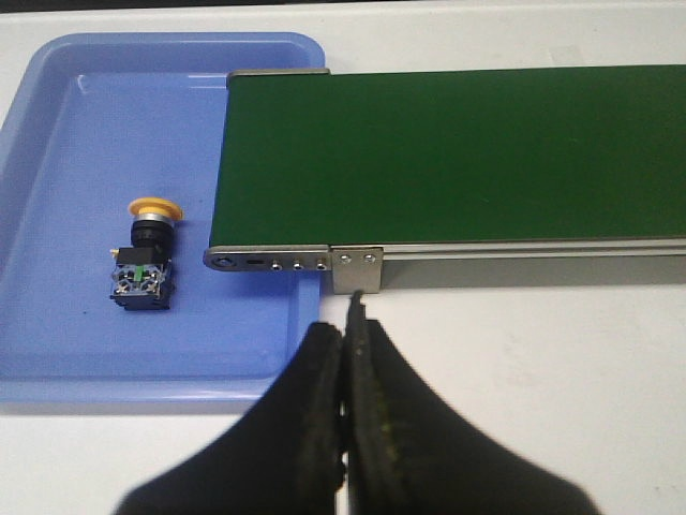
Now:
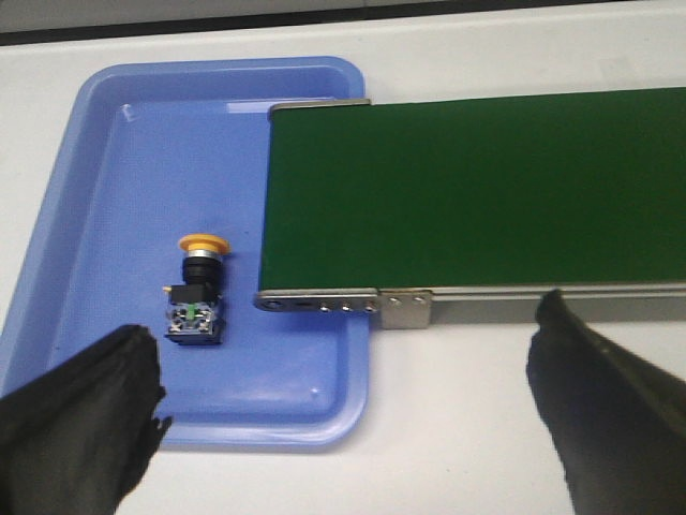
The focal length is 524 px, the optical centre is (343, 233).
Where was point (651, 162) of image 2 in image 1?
[594, 132]
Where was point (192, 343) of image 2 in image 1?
[139, 308]
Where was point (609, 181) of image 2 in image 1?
[554, 149]
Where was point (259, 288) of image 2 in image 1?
[210, 245]
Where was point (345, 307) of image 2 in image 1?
[296, 264]
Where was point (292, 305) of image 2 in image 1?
[242, 262]
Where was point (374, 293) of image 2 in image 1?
[326, 249]
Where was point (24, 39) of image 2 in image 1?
out of view
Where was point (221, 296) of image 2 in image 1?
[171, 261]
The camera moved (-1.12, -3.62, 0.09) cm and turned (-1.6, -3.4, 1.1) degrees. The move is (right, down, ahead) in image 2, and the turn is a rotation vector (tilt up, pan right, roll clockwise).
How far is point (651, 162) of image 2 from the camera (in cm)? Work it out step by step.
Match in image 1: (594, 132)
Lens distortion: small
With the camera's turn undone = (594, 132) rotated by (1.6, 3.4, -1.1) degrees = (633, 108)
Disparity in y = 108 − 162 = -54 px
Pixels from centre = 108 − 233 = -125 px
Depth = (focal length × move down − pixels from centre × move ahead) ÷ disparity = (524 × (-3.62) − (-125) × 0.09) ÷ (-54) = (-1896.88 − (-11.25)) ÷ (-54) = -1885.63 ÷ (-54) = 34.9 cm
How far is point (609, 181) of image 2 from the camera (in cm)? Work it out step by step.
Match in image 1: (554, 149)
Lens distortion: small
With the camera's turn undone = (554, 149) rotated by (1.6, 3.4, -1.1) degrees = (590, 127)
Disparity in y = 127 − 181 = -54 px
Pixels from centre = 127 − 233 = -106 px
Depth = (focal length × move down − pixels from centre × move ahead) ÷ disparity = (524 × (-3.62) − (-106) × 0.09) ÷ (-54) = (-1896.88 − (-9.54)) ÷ (-54) = -1887.34 ÷ (-54) = 35.0 cm
